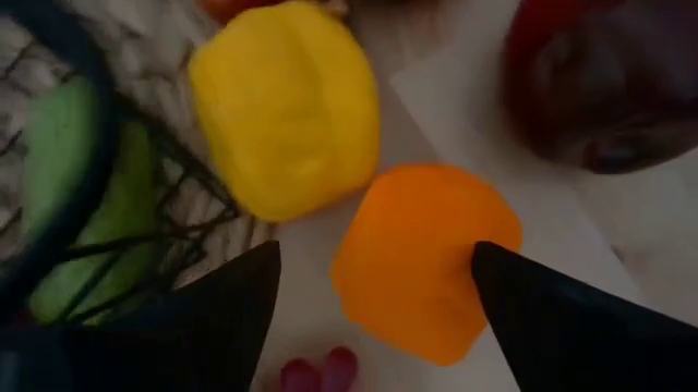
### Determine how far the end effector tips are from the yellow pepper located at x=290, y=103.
61 mm

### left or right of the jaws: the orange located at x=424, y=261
right

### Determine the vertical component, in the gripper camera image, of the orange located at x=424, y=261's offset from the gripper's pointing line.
3 mm down

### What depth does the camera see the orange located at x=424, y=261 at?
115 mm

